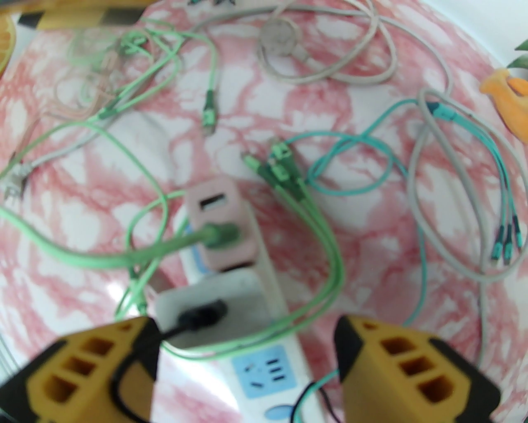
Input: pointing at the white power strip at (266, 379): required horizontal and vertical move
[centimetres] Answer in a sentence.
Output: Shift 0.9cm to the right and 7.7cm down.
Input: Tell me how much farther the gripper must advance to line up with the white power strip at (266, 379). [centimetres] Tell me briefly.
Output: Still 1.7cm.
